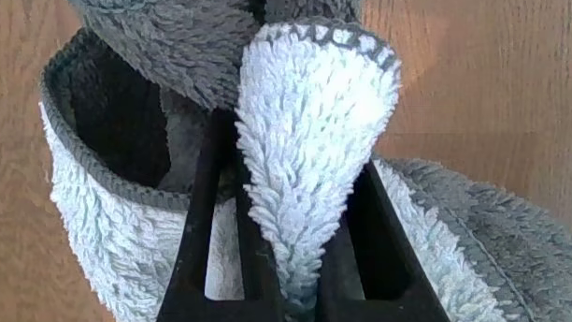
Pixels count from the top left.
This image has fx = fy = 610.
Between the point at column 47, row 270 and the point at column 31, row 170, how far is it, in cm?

~10.2 centimeters.

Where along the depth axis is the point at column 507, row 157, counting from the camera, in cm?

~52.8 centimeters.

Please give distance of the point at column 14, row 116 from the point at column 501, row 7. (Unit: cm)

~38.6 centimeters.

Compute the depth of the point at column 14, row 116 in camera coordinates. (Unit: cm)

~47.0 centimeters.

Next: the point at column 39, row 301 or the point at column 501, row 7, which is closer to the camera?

The point at column 501, row 7.

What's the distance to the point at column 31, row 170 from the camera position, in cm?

~49.3 centimeters.

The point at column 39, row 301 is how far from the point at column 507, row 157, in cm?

~43.4 centimeters.

